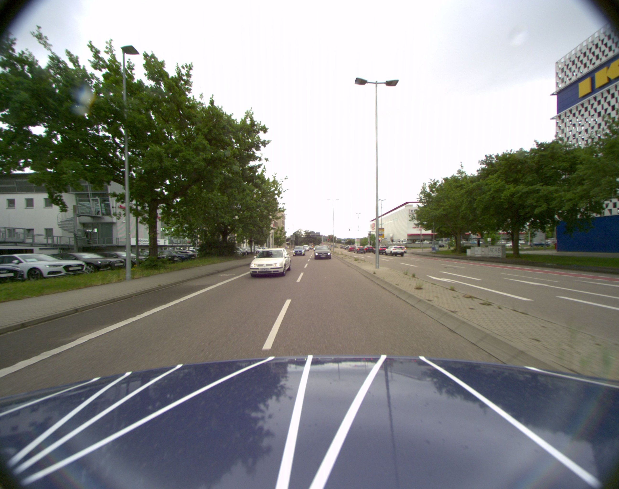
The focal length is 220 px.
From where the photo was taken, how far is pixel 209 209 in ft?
57.1

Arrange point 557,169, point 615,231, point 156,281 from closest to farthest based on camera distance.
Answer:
point 156,281, point 557,169, point 615,231

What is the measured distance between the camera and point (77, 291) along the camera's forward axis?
776 centimetres

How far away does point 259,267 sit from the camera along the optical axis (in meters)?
10.4

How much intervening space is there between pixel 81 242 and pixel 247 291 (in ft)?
114

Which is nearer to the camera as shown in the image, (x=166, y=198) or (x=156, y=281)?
(x=156, y=281)

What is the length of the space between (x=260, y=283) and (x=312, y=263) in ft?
31.8

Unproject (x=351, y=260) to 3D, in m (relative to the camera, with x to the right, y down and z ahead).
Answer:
(3.62, 1.20, 19.17)

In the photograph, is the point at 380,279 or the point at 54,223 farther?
the point at 54,223

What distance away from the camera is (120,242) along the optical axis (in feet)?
102

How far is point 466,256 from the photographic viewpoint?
31583 millimetres

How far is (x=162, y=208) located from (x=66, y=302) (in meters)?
9.95

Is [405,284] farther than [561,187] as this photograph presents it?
No

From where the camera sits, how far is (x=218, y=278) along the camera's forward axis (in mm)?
11779

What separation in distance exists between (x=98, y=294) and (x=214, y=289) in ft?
12.2

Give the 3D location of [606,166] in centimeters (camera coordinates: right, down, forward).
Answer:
(2043, -552, 1501)

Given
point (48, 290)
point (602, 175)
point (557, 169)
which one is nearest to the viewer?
point (48, 290)

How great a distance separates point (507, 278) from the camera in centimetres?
1143

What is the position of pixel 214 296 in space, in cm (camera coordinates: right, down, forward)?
(-331, 171, 747)

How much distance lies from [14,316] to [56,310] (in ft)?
2.16

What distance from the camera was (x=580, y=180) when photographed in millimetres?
18429

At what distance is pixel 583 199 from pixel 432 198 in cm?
1727

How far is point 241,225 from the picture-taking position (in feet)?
66.6
